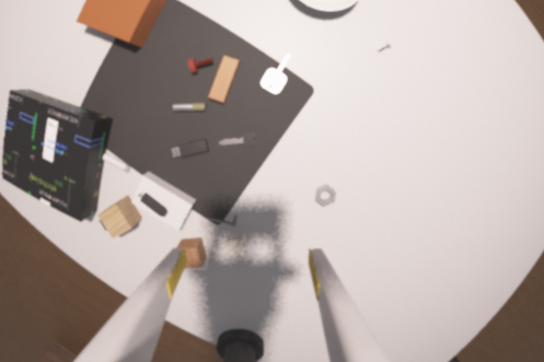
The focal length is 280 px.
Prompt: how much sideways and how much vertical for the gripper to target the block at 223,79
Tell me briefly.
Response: The move is 45mm left and 93mm up.

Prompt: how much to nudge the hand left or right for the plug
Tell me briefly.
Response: Something like 148mm left.

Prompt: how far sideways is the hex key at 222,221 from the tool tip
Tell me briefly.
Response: About 55mm left, I think.

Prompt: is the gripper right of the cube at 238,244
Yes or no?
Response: Yes.

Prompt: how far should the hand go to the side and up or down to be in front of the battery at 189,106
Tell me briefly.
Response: 91mm left and 60mm up in the tool frame.

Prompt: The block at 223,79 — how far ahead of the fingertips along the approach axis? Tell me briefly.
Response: The block at 223,79: 252mm.

